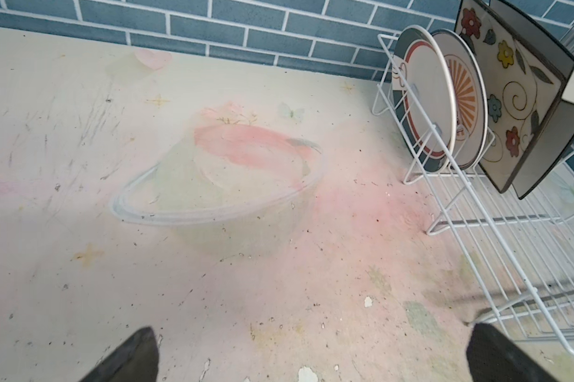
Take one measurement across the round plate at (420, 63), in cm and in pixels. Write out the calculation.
True size ~ 19.1 cm
Opposite edges: (409, 27), (438, 170)
Size in the image = sqrt((438 - 409)**2 + (170 - 27)**2) = 146 px
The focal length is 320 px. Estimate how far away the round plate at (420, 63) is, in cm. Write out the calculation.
Depth = focal length * true size / size in the image = 320 * 19.1 / 146 = 41.9 cm
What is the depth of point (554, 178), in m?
0.61
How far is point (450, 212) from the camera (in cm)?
46.7
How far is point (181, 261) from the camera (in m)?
0.32
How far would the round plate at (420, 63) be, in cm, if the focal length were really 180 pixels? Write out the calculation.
Depth = focal length * true size / size in the image = 180 * 19.1 / 146 = 23.5 cm
